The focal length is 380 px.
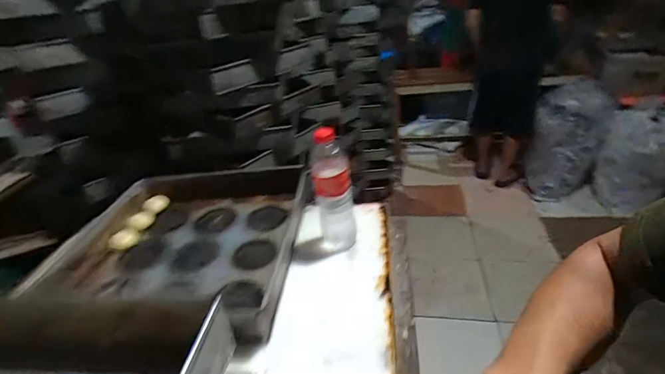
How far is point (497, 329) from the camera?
1.46 metres

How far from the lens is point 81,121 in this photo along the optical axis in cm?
126.6

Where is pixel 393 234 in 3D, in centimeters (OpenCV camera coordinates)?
(11.8, 9.2, 73.2)

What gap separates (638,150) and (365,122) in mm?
1389

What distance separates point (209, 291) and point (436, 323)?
1.07 metres

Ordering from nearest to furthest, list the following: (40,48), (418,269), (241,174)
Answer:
(241,174) → (40,48) → (418,269)

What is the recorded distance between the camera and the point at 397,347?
0.52m

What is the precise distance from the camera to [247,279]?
0.67 metres

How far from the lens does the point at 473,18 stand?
6.867 feet

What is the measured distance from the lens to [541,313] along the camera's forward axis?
1.159ft

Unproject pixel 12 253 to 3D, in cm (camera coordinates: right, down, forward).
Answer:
(-111.2, 23.0, 131.5)

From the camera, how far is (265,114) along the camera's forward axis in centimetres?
112.6

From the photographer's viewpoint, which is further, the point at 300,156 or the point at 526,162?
the point at 526,162

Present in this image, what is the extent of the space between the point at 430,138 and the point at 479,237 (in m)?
0.91

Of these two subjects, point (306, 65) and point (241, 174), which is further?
point (306, 65)

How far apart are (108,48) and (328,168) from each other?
2.964 ft

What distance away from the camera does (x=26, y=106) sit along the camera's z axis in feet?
4.09

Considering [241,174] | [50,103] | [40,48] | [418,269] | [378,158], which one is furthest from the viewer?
[378,158]

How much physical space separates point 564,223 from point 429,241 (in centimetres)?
72.5

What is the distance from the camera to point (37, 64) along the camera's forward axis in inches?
43.61

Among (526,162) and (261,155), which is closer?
(261,155)

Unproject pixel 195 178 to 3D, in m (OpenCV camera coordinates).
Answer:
(-0.307, -0.020, 0.848)

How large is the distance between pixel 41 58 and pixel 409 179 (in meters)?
1.97
